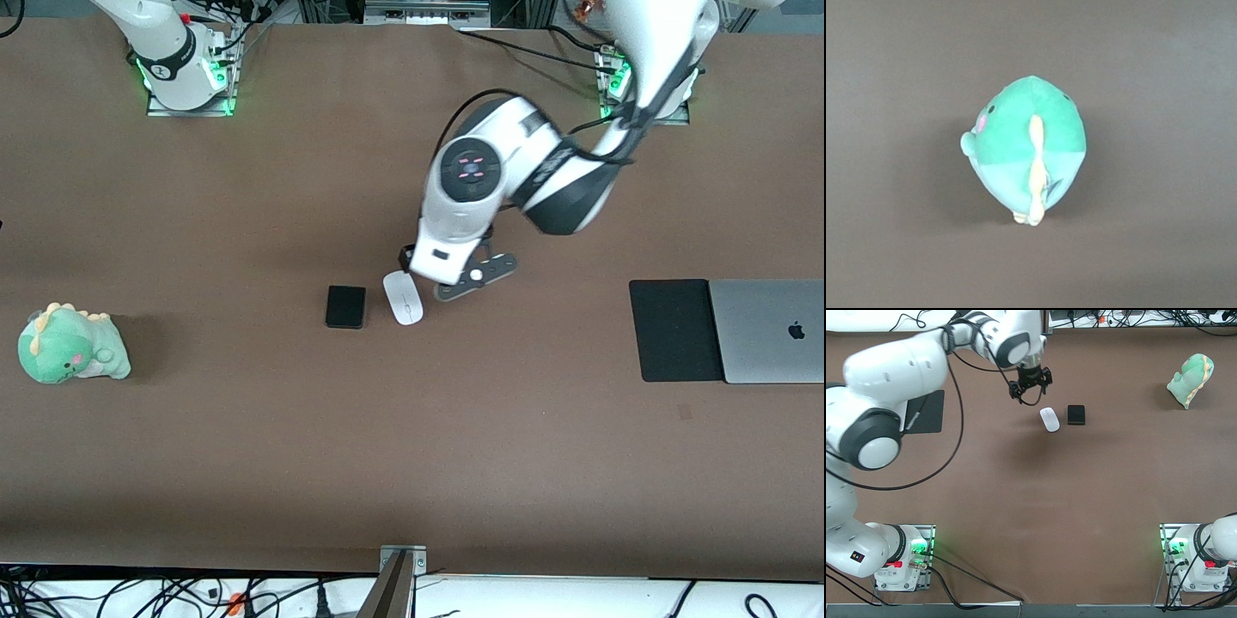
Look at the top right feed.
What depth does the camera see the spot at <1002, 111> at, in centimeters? 41.4 centimetres
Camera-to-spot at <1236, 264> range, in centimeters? 60.5 centimetres
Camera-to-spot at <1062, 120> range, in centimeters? 41.0 centimetres
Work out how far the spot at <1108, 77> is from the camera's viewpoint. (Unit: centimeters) 58.3 centimetres
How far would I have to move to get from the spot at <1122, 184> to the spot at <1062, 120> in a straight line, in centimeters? 21.0 centimetres
